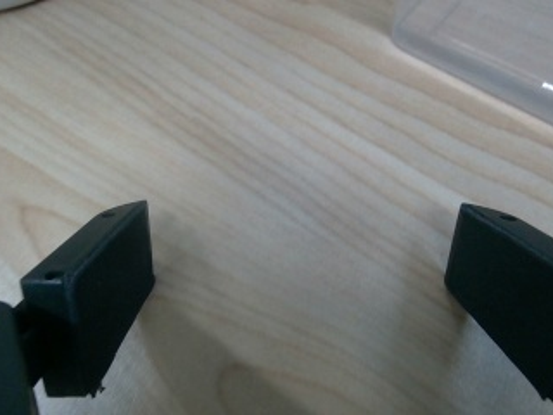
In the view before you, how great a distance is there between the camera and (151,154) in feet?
0.473

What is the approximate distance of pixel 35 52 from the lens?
0.166m

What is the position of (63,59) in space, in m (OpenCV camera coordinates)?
(-0.096, -0.066, 0.164)

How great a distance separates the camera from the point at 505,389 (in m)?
0.113

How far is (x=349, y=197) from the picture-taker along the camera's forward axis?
5.44 inches

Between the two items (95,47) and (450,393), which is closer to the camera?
(450,393)

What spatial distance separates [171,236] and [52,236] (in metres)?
0.042

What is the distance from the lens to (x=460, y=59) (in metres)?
0.162

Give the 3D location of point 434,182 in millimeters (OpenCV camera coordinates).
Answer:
(59, -9, 142)

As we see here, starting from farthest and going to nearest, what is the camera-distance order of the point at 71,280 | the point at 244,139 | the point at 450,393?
the point at 244,139 > the point at 450,393 > the point at 71,280

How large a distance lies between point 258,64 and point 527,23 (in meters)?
0.117

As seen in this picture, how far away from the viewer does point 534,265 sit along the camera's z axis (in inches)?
2.83

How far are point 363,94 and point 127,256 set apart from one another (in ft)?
0.389

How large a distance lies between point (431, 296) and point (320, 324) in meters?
0.037

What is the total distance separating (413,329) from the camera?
0.392ft

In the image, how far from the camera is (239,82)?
160 millimetres
